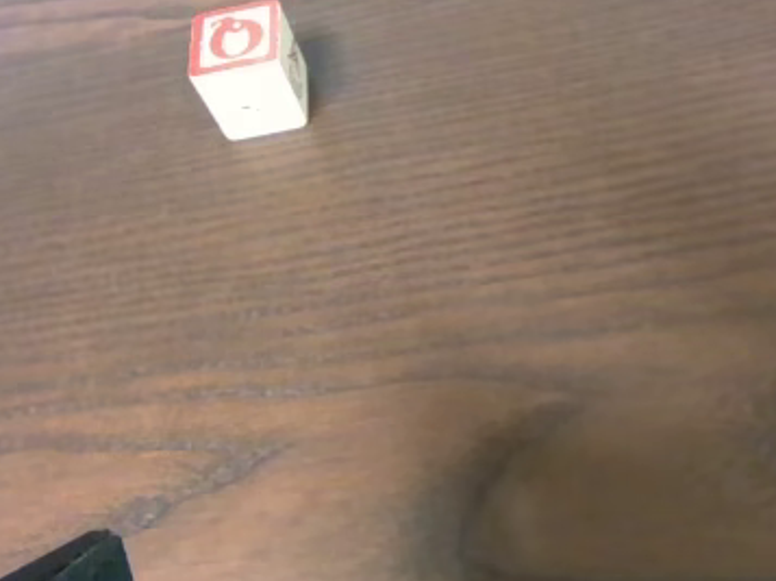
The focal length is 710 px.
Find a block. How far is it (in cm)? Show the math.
Location: (248, 81)
Opposite edges: (235, 8), (261, 134)
Size in the image = sqrt((261 - 235)^2 + (134 - 8)^2) = 129 px
True size ≈ 4.0 cm
Depth = focal length * true size / size in the image = 710 * 4.0 / 129 = 22.0 cm
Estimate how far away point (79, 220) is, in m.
0.239
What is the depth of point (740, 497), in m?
0.174
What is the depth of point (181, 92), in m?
0.260
